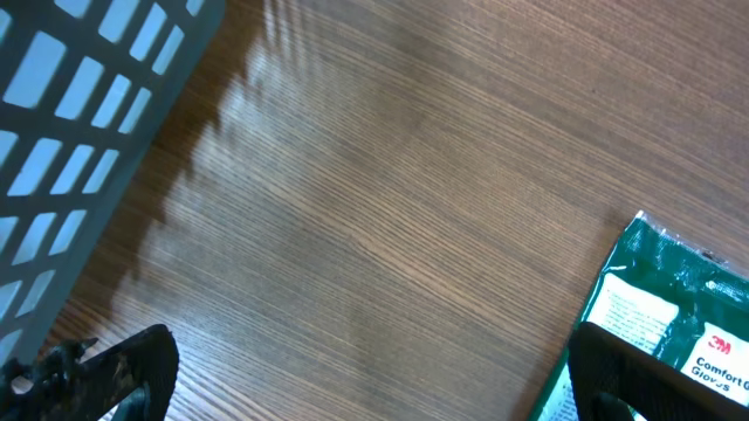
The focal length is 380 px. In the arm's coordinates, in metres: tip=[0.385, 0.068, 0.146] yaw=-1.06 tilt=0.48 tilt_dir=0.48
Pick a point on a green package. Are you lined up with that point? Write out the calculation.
Green package: pixel (667, 299)
Going straight down, the gripper lands at: (369, 266)
Gap right in the image: about 0.200 m
Gap up in the image: about -0.021 m
Image right, in the arm's axes = (cos(yaw), sin(yaw)) = (cos(-1.06), sin(-1.06)) = (0.489, -0.872)
Image up, in the arm's axes = (-sin(yaw), cos(yaw)) = (0.872, 0.489)
Move = gap right * image right + gap up * image up = 0.200 * (0.489, -0.872) + (-0.021) * (0.872, 0.489) = (0.079, -0.185) m
Target = tip + move = (0.385, 0.068) + (0.079, -0.185) = (0.464, -0.117) m
Length of the move = sqrt(0.079^2 + (-0.185)^2) = 0.201 m
Lined up (within 0.02 m)? 0.201 >= 0.02, so no
